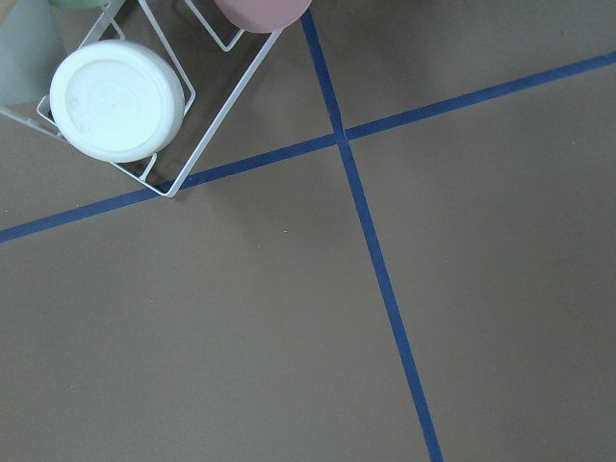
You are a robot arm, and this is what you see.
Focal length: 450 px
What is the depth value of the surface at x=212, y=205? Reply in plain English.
Maybe 37.6 cm.
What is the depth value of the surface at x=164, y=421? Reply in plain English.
Maybe 37.4 cm.
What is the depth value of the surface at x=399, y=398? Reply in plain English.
Maybe 37.3 cm.
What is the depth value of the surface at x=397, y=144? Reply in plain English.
Maybe 37.6 cm.
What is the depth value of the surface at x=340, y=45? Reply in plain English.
Maybe 37.8 cm.
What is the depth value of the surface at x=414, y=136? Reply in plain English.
Maybe 37.6 cm.
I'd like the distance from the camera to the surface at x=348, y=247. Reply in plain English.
37.5 cm, roughly.
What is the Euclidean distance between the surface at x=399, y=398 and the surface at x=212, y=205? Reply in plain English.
That's roughly 22.5 cm.
